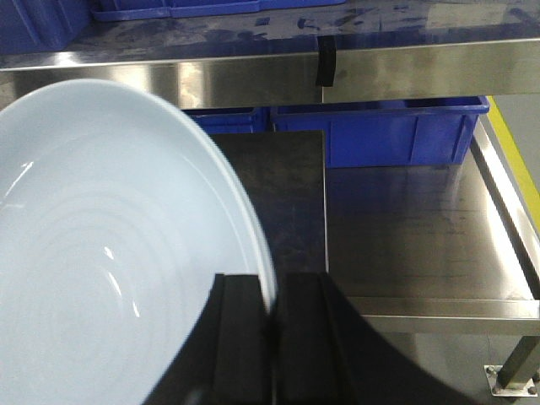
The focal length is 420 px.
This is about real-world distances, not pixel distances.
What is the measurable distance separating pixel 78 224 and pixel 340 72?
317 millimetres

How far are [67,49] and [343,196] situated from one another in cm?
70.4

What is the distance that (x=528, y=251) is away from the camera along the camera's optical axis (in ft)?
2.729

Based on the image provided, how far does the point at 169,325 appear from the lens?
16.9 centimetres

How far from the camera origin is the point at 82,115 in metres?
0.173

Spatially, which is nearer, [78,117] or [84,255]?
[78,117]

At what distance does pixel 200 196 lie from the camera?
0.516ft

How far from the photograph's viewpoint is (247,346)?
0.087 meters

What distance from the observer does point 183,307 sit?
0.166 meters

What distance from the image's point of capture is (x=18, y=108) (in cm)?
16.6

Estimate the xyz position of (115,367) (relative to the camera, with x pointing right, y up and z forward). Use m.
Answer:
(-0.066, -0.077, 0.180)

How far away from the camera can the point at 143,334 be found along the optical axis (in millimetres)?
176

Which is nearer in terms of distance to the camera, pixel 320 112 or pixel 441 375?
pixel 320 112

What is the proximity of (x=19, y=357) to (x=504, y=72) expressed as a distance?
0.454 m

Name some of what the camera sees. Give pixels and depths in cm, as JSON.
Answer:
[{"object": "plate", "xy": [101, 254], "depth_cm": 19.3}]

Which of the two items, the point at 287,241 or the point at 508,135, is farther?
the point at 508,135

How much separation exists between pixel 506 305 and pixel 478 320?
6.1cm

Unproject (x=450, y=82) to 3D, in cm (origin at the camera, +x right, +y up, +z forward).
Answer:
(18.3, 10.7, 42.7)
